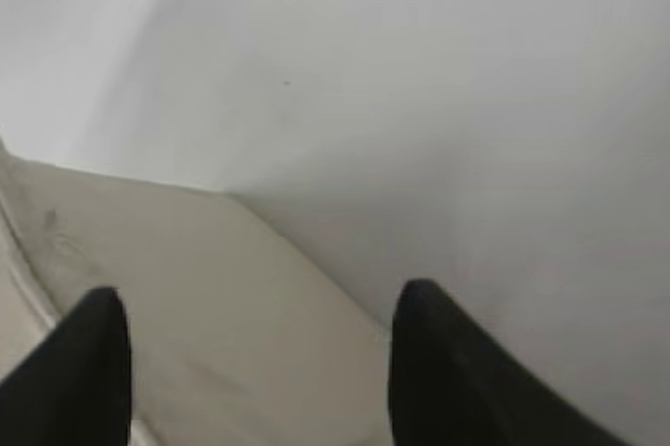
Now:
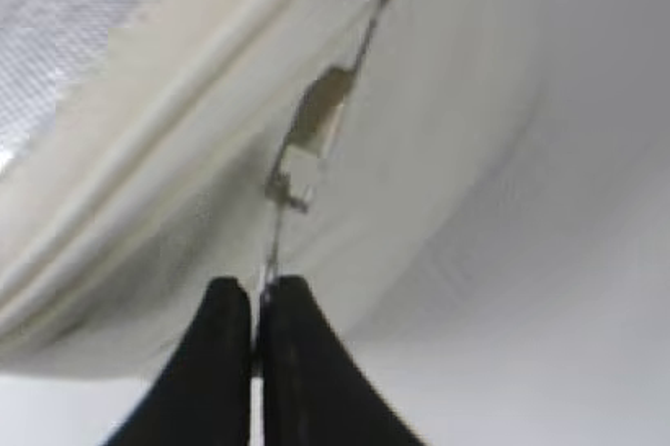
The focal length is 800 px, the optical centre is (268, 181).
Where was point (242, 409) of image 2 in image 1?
on the gripper
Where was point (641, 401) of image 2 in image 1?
out of view
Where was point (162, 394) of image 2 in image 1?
on the gripper
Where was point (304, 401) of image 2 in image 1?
on the gripper
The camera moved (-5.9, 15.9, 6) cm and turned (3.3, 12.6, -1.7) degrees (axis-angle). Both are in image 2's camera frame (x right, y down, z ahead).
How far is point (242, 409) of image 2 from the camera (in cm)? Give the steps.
Same point in image 1: it moves with the camera, so can't triangulate
Depth ≈ 9.0 cm
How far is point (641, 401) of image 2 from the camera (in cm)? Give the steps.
Same point in image 1: out of view, so can't triangulate
Depth ≈ 18.4 cm
